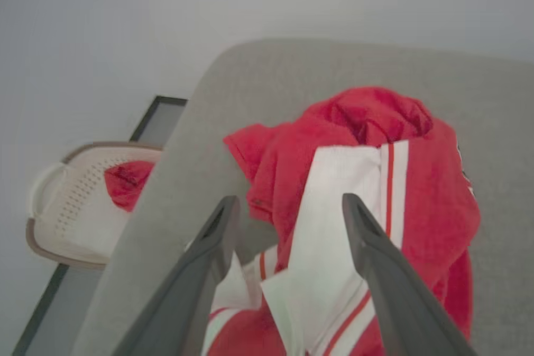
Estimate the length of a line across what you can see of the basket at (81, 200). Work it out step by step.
True size ≈ 26.5 cm
Edge pixels: (52, 259), (111, 141)
Apparent size = √((111 - 52)² + (259 - 141)²) = 132 px
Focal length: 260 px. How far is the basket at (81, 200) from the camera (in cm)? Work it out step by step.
Distance = focal length × true size / apparent size = 260 × 26.5 / 132 = 52.2 cm
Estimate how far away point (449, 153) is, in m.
0.192
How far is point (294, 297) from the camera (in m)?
0.153
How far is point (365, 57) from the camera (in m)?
0.353
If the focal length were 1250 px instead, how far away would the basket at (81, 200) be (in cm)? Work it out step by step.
Distance = focal length × true size / apparent size = 1250 × 26.5 / 132 = 250.9 cm
